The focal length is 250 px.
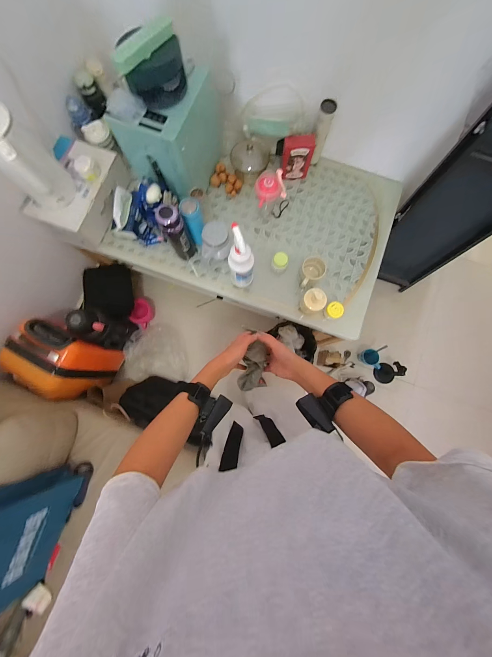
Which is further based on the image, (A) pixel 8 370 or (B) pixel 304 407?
(A) pixel 8 370

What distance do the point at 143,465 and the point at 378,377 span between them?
4.102 feet

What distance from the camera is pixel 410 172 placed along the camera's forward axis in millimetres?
926

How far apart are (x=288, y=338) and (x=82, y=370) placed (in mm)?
908

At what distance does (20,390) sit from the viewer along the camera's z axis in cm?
91.3

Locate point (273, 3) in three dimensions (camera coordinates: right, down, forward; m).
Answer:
(0.080, -0.958, 0.726)

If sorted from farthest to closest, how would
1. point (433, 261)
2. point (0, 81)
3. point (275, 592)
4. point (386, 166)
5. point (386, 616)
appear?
point (433, 261) → point (386, 166) → point (0, 81) → point (275, 592) → point (386, 616)

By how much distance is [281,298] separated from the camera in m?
1.00

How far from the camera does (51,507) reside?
75.4 cm

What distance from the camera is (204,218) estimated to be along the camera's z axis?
37.98 inches

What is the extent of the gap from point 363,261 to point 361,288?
113 millimetres

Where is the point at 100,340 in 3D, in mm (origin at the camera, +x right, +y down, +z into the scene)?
(-615, 52, 1039)

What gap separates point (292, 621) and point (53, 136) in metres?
1.34

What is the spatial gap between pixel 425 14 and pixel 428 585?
1.24 meters

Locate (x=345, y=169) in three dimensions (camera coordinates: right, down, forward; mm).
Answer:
(413, -659, 1025)

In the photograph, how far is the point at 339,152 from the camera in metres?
1.04

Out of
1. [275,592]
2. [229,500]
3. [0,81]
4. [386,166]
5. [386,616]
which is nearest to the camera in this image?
[386,616]

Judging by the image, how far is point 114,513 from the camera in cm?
25.6

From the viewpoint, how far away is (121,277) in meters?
1.29

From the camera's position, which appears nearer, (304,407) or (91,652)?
(91,652)

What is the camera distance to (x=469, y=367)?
4.732 feet

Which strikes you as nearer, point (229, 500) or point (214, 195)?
point (229, 500)

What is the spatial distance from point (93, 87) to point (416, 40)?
41.40 inches
